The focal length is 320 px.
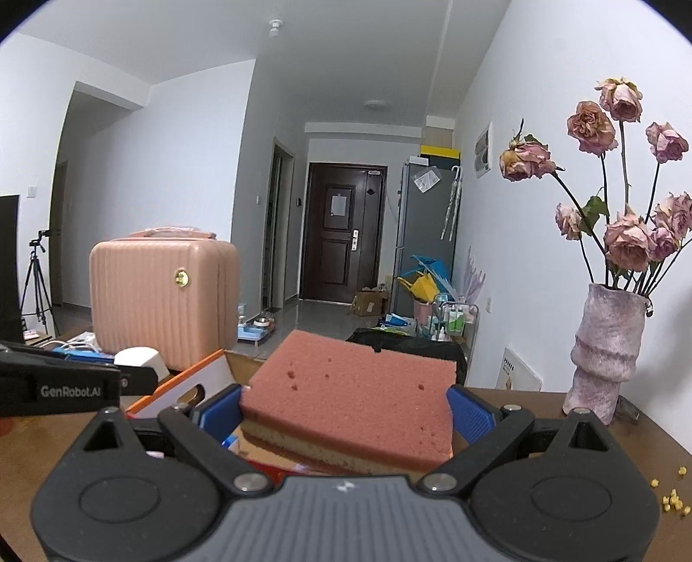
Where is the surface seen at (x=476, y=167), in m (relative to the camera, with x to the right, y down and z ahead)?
(0.958, -1.068, 2.076)

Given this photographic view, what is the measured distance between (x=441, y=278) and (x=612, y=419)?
6.351ft

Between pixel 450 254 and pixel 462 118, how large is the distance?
1406 mm

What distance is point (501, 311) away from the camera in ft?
5.11

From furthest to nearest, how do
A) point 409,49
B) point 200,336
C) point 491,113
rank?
point 409,49 > point 491,113 > point 200,336

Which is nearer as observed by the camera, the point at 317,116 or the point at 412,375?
the point at 412,375

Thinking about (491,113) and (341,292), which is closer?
(491,113)

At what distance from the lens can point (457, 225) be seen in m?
2.80

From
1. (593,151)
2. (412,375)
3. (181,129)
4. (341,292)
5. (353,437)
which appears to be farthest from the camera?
(341,292)

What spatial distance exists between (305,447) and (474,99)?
293.6 cm

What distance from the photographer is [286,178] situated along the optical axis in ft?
12.70

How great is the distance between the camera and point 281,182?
386.3cm

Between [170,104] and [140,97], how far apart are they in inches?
19.06

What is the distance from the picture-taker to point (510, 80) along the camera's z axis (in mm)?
1299

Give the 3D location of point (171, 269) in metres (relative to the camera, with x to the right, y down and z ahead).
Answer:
(-0.286, -0.071, 0.468)

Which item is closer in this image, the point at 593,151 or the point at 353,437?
the point at 353,437

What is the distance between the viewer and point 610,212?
24.59 inches

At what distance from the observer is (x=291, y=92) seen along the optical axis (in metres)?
3.07

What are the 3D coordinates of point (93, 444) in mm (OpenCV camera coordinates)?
(-68, 36, 61)

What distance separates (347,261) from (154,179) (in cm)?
298.0

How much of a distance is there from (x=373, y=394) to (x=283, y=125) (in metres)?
4.01

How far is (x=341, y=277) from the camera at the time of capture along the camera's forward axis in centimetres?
485.4

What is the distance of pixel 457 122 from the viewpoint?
112.90 inches
